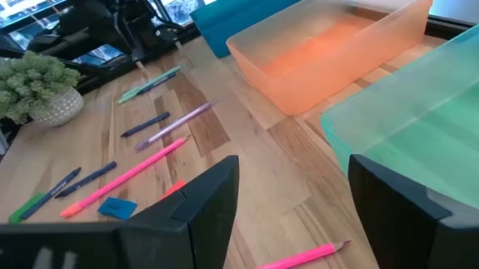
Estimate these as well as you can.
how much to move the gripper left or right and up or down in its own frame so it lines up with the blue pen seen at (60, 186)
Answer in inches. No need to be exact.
left: 13 inches; down: 7 inches
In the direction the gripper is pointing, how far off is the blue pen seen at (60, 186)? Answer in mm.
237 millimeters
